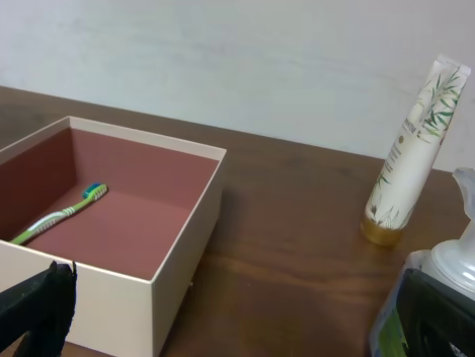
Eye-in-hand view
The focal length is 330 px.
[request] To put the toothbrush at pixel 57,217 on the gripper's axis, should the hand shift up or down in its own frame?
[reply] down
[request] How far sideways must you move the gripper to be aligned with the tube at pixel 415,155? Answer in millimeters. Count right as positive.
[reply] 176
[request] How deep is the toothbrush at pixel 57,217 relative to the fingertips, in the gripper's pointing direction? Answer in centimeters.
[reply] 22.4
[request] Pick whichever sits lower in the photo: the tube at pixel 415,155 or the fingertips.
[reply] the fingertips
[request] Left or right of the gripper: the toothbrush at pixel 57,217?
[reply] left
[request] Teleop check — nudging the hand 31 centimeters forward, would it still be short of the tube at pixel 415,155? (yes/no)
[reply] no
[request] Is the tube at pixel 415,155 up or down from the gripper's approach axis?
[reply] down
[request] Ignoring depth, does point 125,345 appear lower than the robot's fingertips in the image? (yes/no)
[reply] yes
